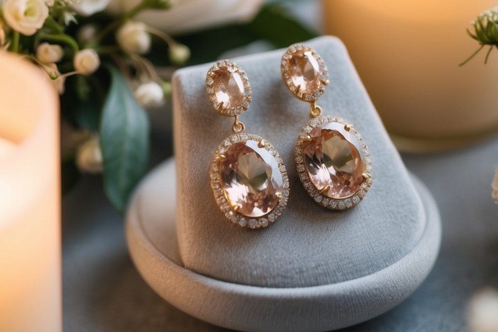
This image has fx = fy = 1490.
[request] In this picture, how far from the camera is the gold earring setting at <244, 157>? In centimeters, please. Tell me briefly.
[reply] The range from the camera to the gold earring setting at <244, 157> is 34.3 cm.
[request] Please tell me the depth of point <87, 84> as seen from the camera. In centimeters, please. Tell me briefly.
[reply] Point <87, 84> lies at roughly 39.8 cm from the camera.
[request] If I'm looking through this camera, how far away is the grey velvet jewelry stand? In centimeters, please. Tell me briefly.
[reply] The camera is separated from the grey velvet jewelry stand by 34.3 cm.
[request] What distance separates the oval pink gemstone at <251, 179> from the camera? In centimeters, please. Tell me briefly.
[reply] The oval pink gemstone at <251, 179> is at a depth of 34.2 cm.
